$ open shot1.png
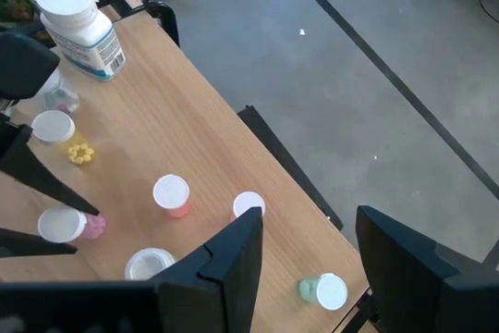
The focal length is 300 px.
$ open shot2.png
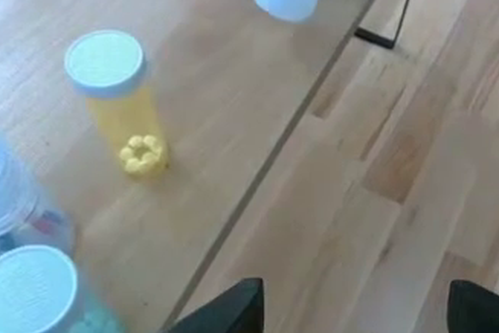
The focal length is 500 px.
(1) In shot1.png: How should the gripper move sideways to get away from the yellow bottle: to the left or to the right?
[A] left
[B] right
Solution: B
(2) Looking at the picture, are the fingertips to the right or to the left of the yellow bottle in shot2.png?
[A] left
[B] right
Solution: B
